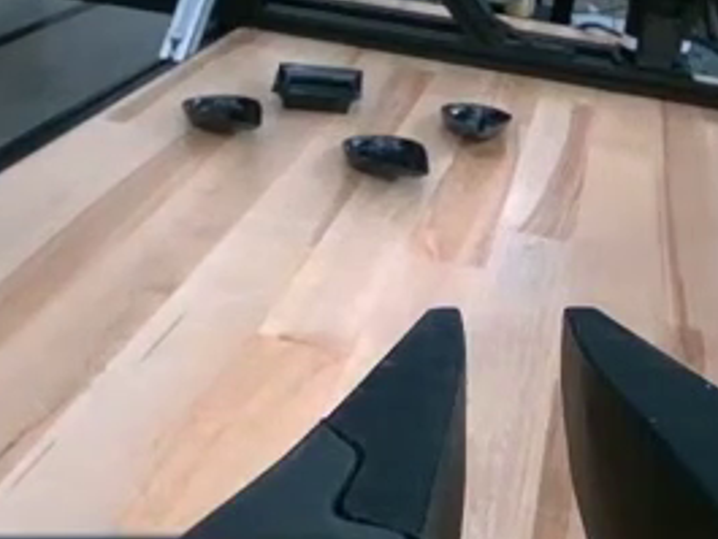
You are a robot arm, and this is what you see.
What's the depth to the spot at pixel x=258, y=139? Around 575 mm.
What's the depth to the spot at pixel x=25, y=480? Around 314 mm.
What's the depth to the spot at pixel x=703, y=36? Around 701 mm.
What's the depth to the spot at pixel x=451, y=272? Around 450 mm.
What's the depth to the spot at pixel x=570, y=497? Around 322 mm.
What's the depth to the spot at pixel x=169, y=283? Around 422 mm.
